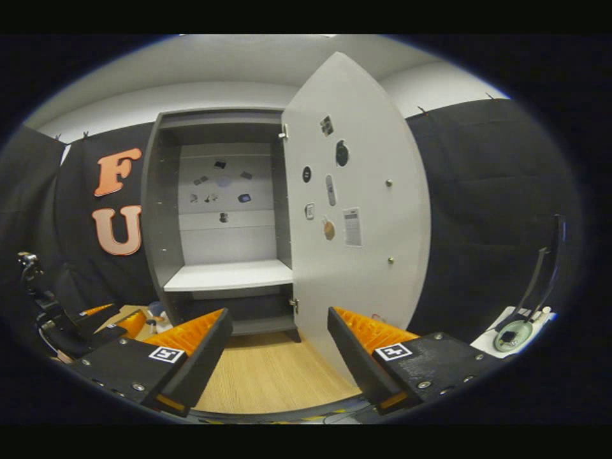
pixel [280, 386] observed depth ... 36.1cm.
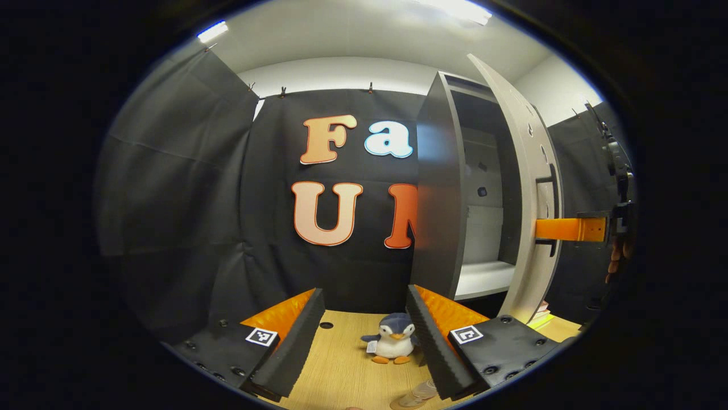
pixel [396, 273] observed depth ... 70.2cm.
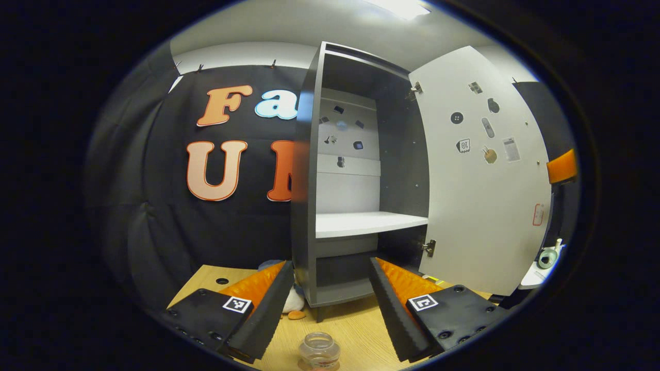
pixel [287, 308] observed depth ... 34.2cm.
